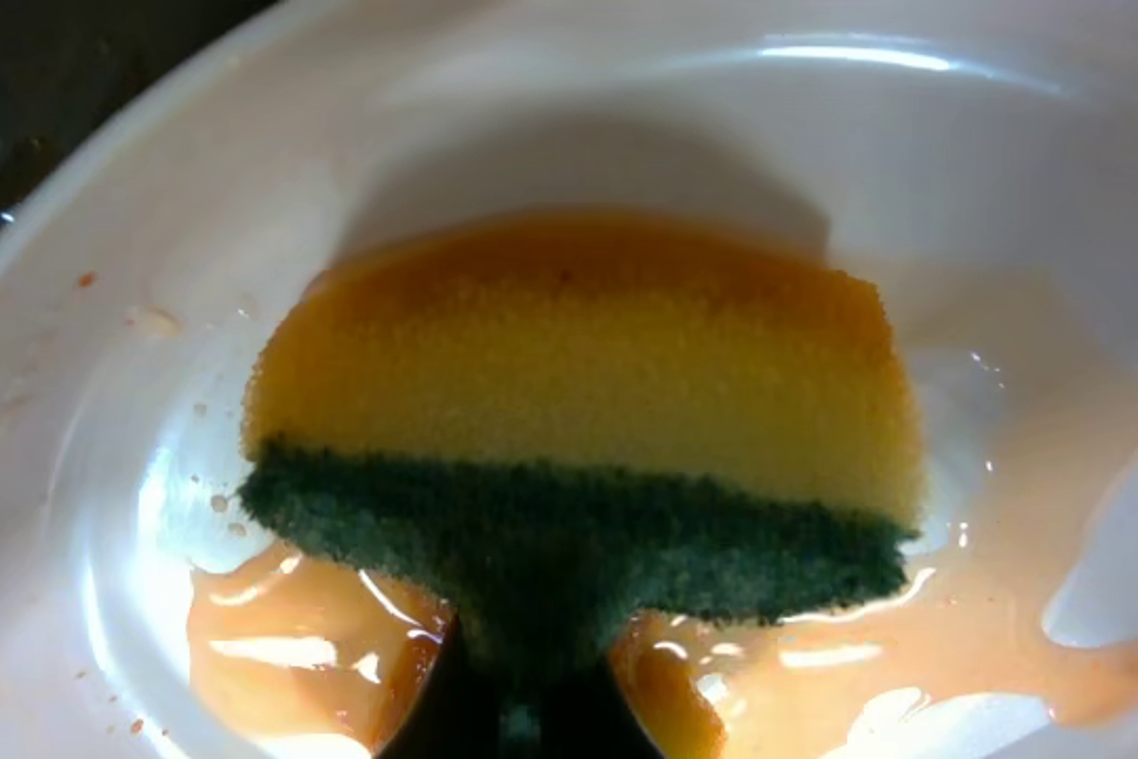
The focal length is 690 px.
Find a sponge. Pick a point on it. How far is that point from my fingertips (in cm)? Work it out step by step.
Where the fingertips would meet: pixel (521, 623), depth ≈ 9.5 cm
Sponge: pixel (580, 412), depth ≈ 7.2 cm
Ahead = object depth - fingertip depth = 7.2 - 9.5 = -2.3 cm
Right of the fingertips ≈ 0.6 cm
Down from the fingertips ≈ -3.0 cm
Distance = √(ahead² + right² + down²) = √((-2.3)² + 0.6² + (-3.0)²) = 3.8 cm
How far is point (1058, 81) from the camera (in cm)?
6.3
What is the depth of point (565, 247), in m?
0.072
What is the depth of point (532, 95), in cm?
6.3
